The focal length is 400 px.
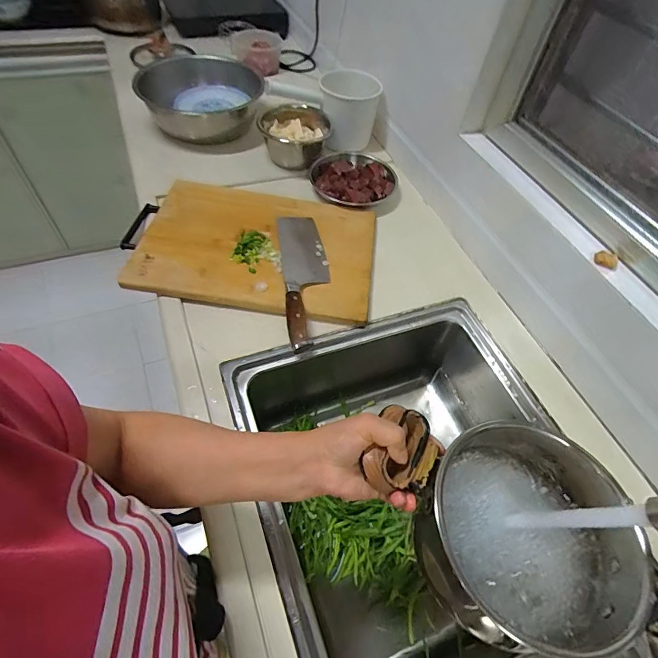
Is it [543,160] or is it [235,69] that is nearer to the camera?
[543,160]

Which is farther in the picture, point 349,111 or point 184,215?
point 349,111

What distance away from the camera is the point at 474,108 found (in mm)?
670

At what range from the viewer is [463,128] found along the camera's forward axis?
2.280 ft

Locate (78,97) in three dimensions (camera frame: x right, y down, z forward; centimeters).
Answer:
(-61.1, -56.4, 98.2)

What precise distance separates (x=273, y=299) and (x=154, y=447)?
342mm

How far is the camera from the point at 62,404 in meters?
0.262

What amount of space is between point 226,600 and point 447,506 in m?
0.246

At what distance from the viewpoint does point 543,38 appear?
56.2cm

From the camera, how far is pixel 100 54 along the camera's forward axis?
0.952 m

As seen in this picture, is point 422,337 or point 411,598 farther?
point 422,337

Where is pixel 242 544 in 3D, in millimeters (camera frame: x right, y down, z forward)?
(-96, 237, 443)

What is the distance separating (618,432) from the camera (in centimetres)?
60.0

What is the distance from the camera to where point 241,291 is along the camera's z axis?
64.1 cm

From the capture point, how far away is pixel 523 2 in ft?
1.818

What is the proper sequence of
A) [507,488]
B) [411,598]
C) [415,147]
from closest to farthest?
[507,488], [411,598], [415,147]

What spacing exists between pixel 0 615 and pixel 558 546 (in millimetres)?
415

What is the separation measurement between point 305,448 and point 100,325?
1326 mm

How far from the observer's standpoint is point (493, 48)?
1.958ft

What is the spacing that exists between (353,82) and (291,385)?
23.89 inches

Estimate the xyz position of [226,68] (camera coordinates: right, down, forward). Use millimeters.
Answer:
(-217, -549, 848)

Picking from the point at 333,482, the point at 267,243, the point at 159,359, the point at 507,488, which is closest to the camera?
the point at 333,482

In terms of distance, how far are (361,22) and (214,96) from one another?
0.362 metres
